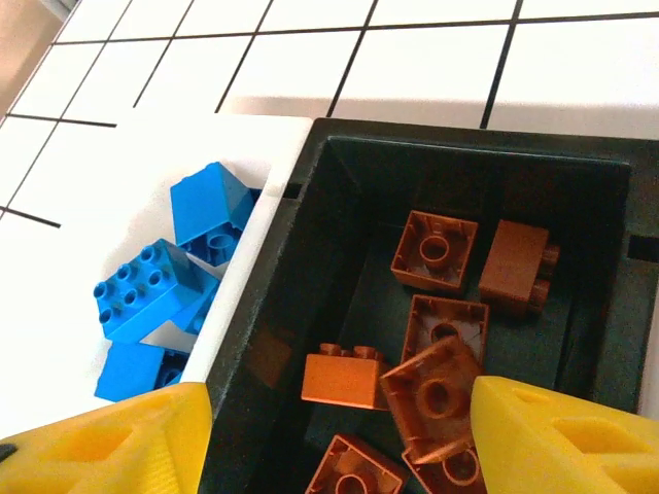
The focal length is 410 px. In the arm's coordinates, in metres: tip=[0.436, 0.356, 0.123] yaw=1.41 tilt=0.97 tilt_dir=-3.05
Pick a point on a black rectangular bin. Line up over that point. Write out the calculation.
Black rectangular bin: pixel (321, 285)
Spot straight below the gripper: (405, 421)
Gap right in the picture ~ -0.029 m
Gap up in the picture ~ 0.056 m
Picture right, in the arm's axes = (cos(yaw), sin(yaw)) = (cos(1.41), sin(1.41)) = (0.160, 0.987)
Picture up, in the arm's axes = (-sin(yaw), cos(yaw)) = (-0.987, 0.160)
Move = gap right * picture right + gap up * picture up = -0.029 * (0.160, 0.987) + 0.056 * (-0.987, 0.160) = (-0.060, -0.020) m
Goal = tip + move = (0.436, 0.356) + (-0.060, -0.020) = (0.376, 0.336) m
Distance to move = sqrt((-0.060)**2 + (-0.020)**2) = 0.063 m
Lined up before moving (within 0.02 m)? 0.063 >= 0.02, so no
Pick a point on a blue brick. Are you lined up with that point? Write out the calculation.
Blue brick: pixel (211, 201)
Spot straight below the gripper: (405, 421)
Gap right in the picture ~ -0.080 m
Gap up in the picture ~ 0.102 m
Picture right, in the arm's axes = (cos(yaw), sin(yaw)) = (cos(1.41), sin(1.41)) = (0.160, 0.987)
Picture up, in the arm's axes = (-sin(yaw), cos(yaw)) = (-0.987, 0.160)
Move = gap right * picture right + gap up * picture up = -0.080 * (0.160, 0.987) + 0.102 * (-0.987, 0.160) = (-0.113, -0.063) m
Goal = tip + move = (0.436, 0.356) + (-0.113, -0.063) = (0.323, 0.293) m
Distance to move = sqrt((-0.113)**2 + (-0.063)**2) = 0.129 m
Lined up (within 0.02 m)? 0.129 >= 0.02, so no
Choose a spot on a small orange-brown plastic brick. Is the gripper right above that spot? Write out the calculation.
Small orange-brown plastic brick: pixel (434, 251)
Spot straight below the gripper: (405, 421)
Gap right in the picture ~ 0.019 m
Gap up in the picture ~ 0.073 m
Picture right, in the arm's axes = (cos(yaw), sin(yaw)) = (cos(1.41), sin(1.41)) = (0.160, 0.987)
Picture up, in the arm's axes = (-sin(yaw), cos(yaw)) = (-0.987, 0.160)
Move = gap right * picture right + gap up * picture up = 0.019 * (0.160, 0.987) + 0.073 * (-0.987, 0.160) = (-0.069, 0.030) m
Goal = tip + move = (0.436, 0.356) + (-0.069, 0.030) = (0.367, 0.386) m
Distance to move = sqrt((-0.069)**2 + 0.030**2) = 0.075 m
Lined up (within 0.02 m)? 0.075 >= 0.02, so no
